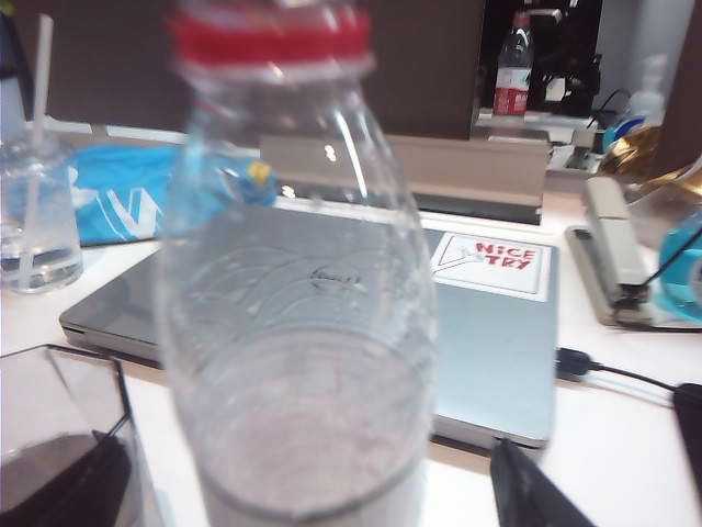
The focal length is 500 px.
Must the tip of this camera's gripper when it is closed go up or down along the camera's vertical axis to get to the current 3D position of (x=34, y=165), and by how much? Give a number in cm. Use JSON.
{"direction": "up", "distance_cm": 10.8}

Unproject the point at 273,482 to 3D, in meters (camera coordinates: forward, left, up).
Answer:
(0.101, 0.017, -0.044)

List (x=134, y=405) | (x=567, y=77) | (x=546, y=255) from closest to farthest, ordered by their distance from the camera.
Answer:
1. (x=134, y=405)
2. (x=546, y=255)
3. (x=567, y=77)

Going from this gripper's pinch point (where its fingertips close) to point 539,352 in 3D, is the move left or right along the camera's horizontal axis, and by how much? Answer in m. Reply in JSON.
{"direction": "right", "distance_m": 0.120}

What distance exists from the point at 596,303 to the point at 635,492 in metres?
0.163

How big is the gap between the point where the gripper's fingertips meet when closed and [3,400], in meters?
0.151

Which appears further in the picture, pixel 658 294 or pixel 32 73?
pixel 32 73

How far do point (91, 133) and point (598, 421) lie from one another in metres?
0.842

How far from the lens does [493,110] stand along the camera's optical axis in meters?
1.050

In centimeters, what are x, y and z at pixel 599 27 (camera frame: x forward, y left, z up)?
(135.8, -65.7, 63.4)

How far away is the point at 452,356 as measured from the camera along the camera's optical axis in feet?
0.993

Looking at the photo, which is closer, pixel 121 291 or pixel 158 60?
pixel 121 291

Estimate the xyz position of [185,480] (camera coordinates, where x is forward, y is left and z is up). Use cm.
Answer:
(25.5, 8.7, -11.1)

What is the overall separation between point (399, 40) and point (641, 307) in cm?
40.4

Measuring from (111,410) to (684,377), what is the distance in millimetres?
326

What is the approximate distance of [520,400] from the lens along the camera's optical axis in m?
0.271

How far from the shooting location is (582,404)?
0.297 metres

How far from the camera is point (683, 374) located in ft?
1.044

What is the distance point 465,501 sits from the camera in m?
0.243

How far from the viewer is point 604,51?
139.3cm

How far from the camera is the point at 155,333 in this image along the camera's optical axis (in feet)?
1.077

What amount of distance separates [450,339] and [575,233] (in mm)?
236

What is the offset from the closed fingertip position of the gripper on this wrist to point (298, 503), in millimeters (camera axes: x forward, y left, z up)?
(5, 3, -11)

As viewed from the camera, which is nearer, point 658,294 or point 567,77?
point 658,294

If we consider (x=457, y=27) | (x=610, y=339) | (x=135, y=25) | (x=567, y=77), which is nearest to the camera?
(x=610, y=339)

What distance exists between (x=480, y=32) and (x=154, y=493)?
21.14 inches

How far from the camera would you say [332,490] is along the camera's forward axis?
0.337 ft
